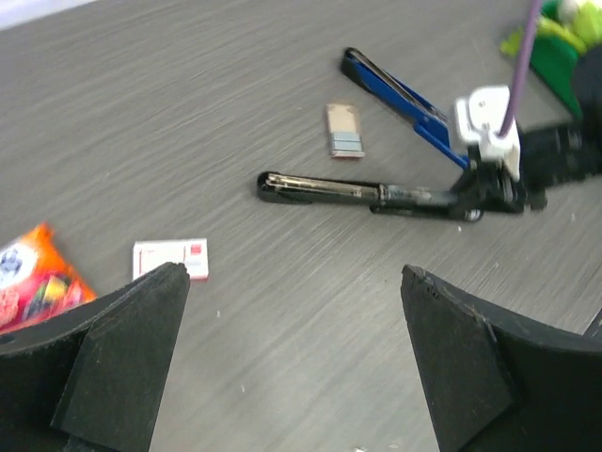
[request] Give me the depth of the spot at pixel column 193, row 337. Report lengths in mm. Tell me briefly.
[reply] Depth: 349 mm.
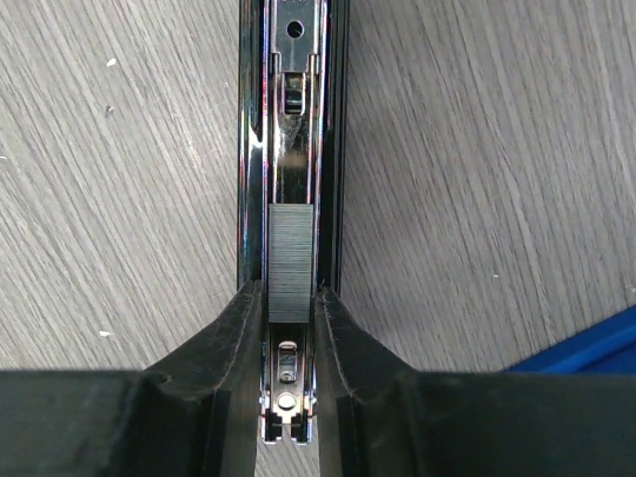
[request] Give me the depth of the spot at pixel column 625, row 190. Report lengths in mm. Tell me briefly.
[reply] Depth: 155 mm.
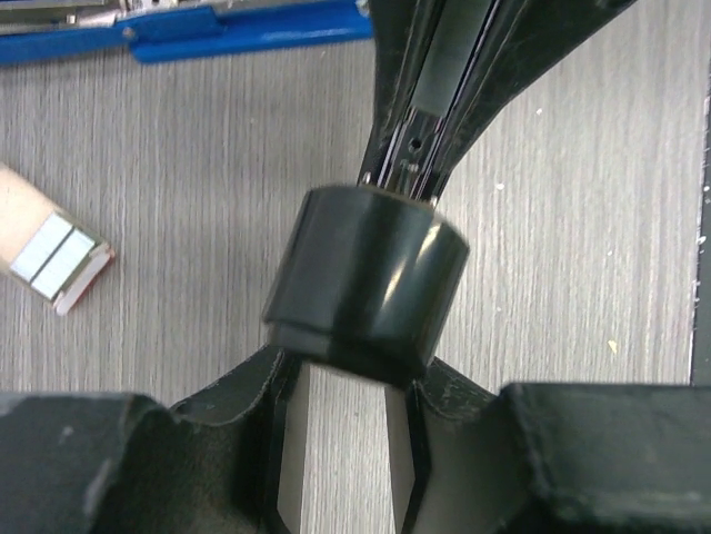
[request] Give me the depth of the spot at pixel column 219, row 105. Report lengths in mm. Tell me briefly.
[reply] Depth: 231 mm.
